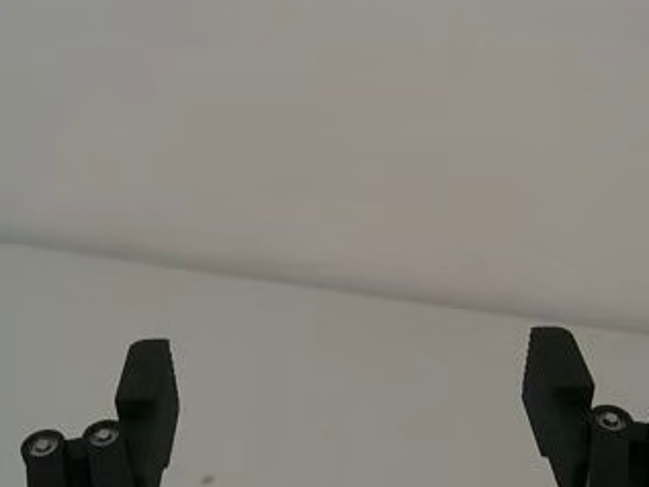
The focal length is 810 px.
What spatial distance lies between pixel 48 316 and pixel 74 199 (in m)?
0.091

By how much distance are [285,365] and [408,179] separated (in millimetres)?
119

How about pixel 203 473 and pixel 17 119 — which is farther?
pixel 17 119

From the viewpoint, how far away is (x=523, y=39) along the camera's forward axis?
382mm

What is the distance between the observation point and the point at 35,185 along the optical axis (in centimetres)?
48.1

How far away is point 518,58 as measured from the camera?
0.386 m

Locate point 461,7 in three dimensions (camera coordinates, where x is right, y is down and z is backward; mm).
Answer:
(64, -110, -381)

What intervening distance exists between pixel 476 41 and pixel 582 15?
49 millimetres

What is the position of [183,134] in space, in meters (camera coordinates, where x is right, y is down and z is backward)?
(-0.078, -0.060, -0.445)

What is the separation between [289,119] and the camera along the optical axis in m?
0.427

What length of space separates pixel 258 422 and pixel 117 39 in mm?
215

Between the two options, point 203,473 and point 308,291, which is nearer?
point 203,473

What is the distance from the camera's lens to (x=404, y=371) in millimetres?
395

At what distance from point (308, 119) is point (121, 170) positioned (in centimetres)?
11.7

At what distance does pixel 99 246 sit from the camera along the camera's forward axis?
491 mm

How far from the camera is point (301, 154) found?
0.436 m

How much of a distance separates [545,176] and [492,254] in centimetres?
5.2

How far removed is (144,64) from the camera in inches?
16.88

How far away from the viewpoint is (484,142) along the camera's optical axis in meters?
0.410

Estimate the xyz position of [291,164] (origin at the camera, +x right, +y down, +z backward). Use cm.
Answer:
(-1.8, -4.3, -44.0)
